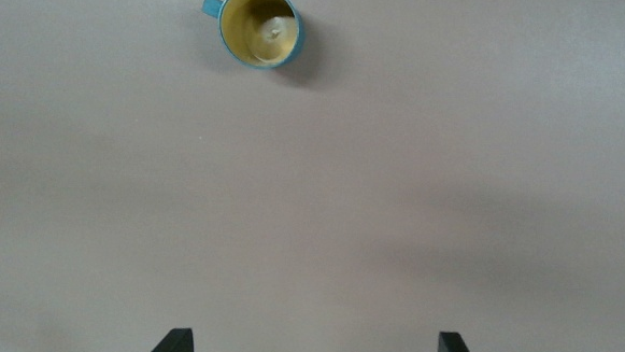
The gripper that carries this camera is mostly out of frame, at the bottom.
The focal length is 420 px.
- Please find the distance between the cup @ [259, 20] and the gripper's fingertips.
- 44.1 centimetres away.
